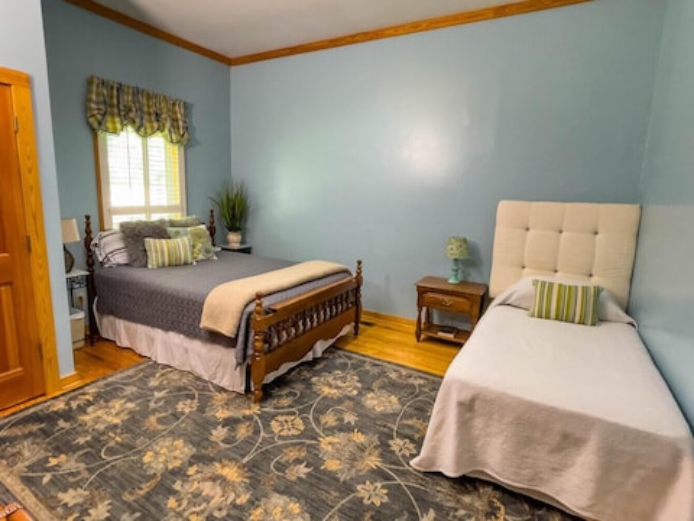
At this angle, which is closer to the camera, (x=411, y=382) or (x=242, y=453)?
(x=242, y=453)

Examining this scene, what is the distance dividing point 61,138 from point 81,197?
19.9 inches

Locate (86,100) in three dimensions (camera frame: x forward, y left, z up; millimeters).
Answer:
(3244, 2263, 1382)

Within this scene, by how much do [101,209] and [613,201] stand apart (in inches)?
172

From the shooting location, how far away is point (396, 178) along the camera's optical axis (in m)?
3.98

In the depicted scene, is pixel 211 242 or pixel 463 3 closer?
pixel 463 3

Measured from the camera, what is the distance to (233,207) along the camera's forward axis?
15.4ft

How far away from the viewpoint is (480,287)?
3539 mm

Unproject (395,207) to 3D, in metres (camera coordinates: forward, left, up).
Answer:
(4.04, -0.48, 0.54)

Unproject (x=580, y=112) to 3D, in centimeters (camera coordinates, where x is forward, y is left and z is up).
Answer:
(321, -184, 117)

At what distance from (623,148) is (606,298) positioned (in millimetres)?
1199

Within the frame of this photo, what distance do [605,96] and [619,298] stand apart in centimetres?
155

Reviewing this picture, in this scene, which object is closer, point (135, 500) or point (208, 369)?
point (135, 500)

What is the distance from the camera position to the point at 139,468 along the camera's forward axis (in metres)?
1.87

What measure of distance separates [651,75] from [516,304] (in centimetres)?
192

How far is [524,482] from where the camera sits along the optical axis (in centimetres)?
178

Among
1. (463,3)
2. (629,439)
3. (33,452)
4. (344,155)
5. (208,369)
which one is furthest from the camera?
(344,155)

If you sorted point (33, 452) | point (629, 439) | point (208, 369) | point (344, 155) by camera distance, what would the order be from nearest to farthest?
point (629, 439) < point (33, 452) < point (208, 369) < point (344, 155)

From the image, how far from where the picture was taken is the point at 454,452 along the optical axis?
1.86 m

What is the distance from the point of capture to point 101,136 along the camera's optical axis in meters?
3.41

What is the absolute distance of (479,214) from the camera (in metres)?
3.67

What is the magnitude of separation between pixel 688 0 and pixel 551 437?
2581 millimetres

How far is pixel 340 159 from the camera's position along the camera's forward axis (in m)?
4.25
